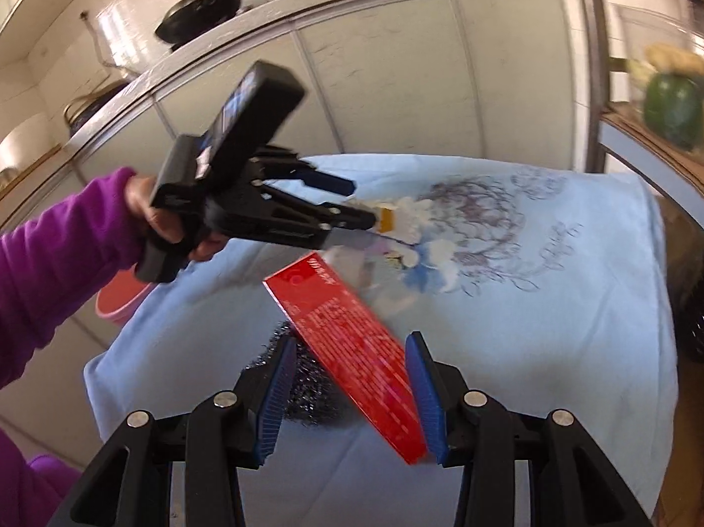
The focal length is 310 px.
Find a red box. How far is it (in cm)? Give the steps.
Pixel: (349, 341)
Edges: (333, 377), (387, 331)
Apparent size = √((387 − 333)² + (377 − 331)²) = 71 px
True size ≈ 3.9 cm
Distance from the camera = focal length × true size / apparent size = 310 × 3.9 / 71 = 17.0 cm
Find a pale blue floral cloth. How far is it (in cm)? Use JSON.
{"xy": [529, 276], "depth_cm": 20.2}
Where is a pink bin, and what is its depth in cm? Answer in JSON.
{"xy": [125, 292], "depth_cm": 45.9}
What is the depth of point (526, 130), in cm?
76.1
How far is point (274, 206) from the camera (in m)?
0.20
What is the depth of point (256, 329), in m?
0.25
